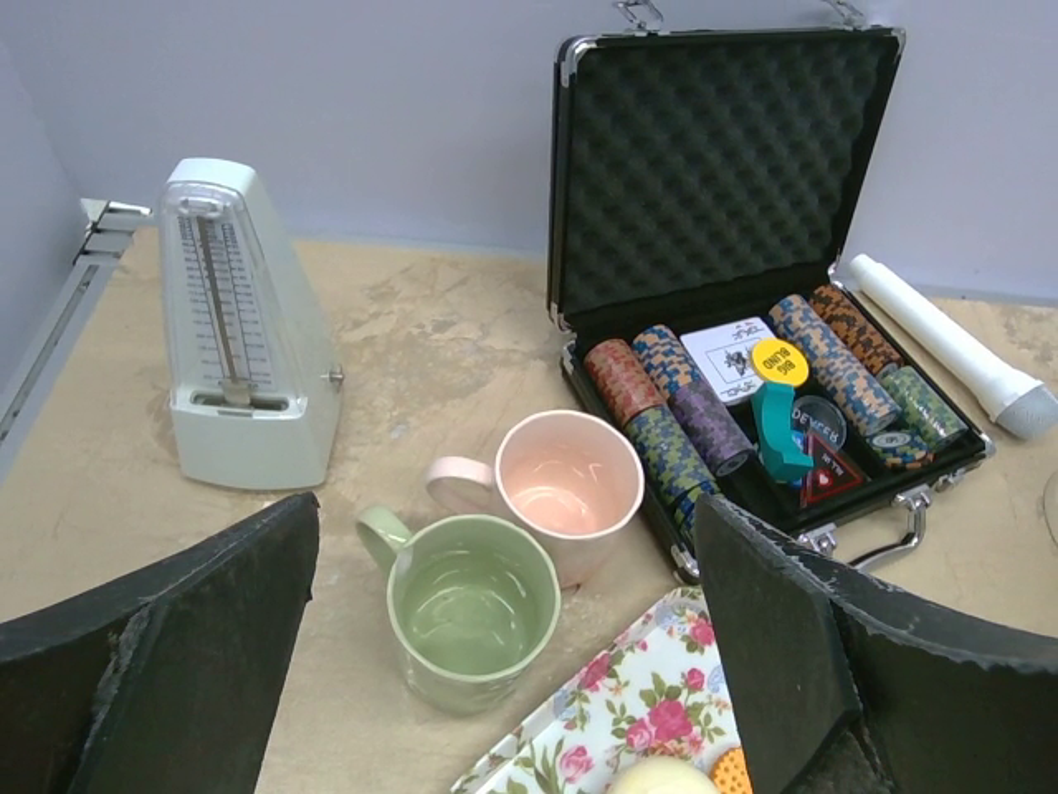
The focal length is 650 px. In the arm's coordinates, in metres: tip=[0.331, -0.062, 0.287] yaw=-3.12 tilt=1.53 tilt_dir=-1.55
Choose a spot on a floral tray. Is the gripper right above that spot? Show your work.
Floral tray: pixel (648, 695)
Where the gripper would land: (454, 752)
Offset right in the image ≈ 0.115 m
Offset up in the image ≈ 0.034 m
Image right, in the arm's axes = (cos(yaw), sin(yaw)) = (cos(-3.12), sin(-3.12)) = (-1.000, -0.022)
Image up, in the arm's axes = (-sin(yaw), cos(yaw)) = (0.022, -1.000)
Move = offset right × image right + offset up × image up = 0.115 × (-1.000, -0.022) + 0.034 × (0.022, -1.000) = (-0.114, -0.037) m
New position = tip + move = (0.331, -0.062) + (-0.114, -0.037) = (0.217, -0.099) m
Distance to move = √((-0.114)² + (-0.037)²) = 0.120 m
Lined up (within 0.02 m)? 0.120 ≥ 0.02, so no
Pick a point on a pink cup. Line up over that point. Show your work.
Pink cup: pixel (564, 478)
Where the gripper would land: (454, 752)
Offset right in the image ≈ 0.061 m
Offset up in the image ≈ 0.165 m
Image right, in the arm's axes = (cos(yaw), sin(yaw)) = (cos(-3.12), sin(-3.12)) = (-1.000, -0.022)
Image up, in the arm's axes = (-sin(yaw), cos(yaw)) = (0.022, -1.000)
Move = offset right × image right + offset up × image up = 0.061 × (-1.000, -0.022) + 0.165 × (0.022, -1.000) = (-0.057, -0.166) m
New position = tip + move = (0.331, -0.062) + (-0.057, -0.166) = (0.274, -0.228) m
Distance to move = √((-0.057)² + (-0.166)²) = 0.176 m
Lined up before the move (within 0.02 m)? 0.176 ≥ 0.02, so no
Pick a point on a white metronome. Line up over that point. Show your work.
White metronome: pixel (255, 392)
Where the gripper would land: (454, 752)
Offset right in the image ≈ -0.138 m
Offset up in the image ≈ 0.176 m
Image right, in the arm's axes = (cos(yaw), sin(yaw)) = (cos(-3.12), sin(-3.12)) = (-1.000, -0.022)
Image up, in the arm's axes = (-sin(yaw), cos(yaw)) = (0.022, -1.000)
Move = offset right × image right + offset up × image up = -0.138 × (-1.000, -0.022) + 0.176 × (0.022, -1.000) = (0.142, -0.173) m
New position = tip + move = (0.331, -0.062) + (0.142, -0.173) = (0.473, -0.235) m
Distance to move = √(0.142² + (-0.173)²) = 0.224 m
Lined up before the move (within 0.02 m)? 0.224 ≥ 0.02, so no
